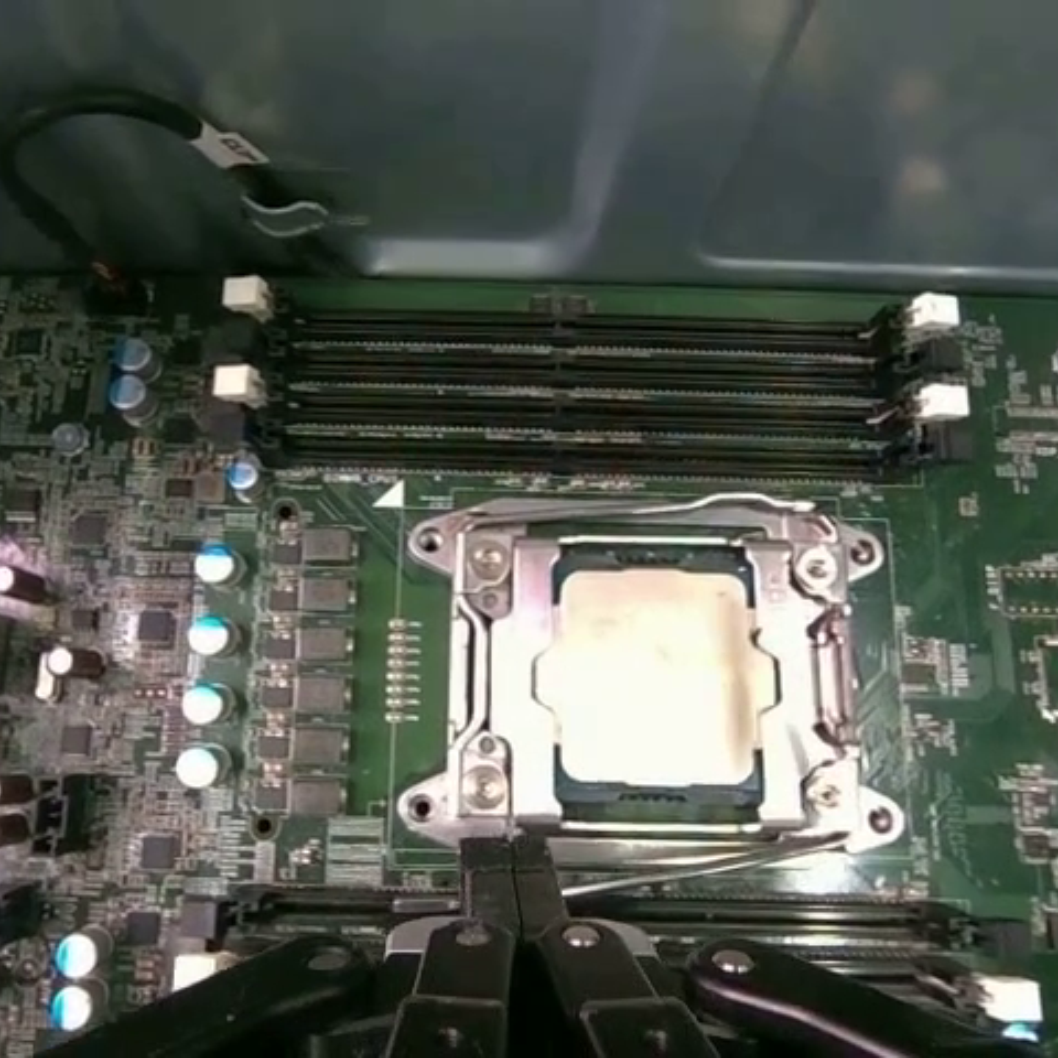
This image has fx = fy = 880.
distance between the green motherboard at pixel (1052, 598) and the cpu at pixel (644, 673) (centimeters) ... 9.4
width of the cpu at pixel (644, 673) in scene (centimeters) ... 4.9
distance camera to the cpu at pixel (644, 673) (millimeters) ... 177
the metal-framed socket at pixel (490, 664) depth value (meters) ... 0.180
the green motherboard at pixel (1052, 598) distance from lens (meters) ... 0.189
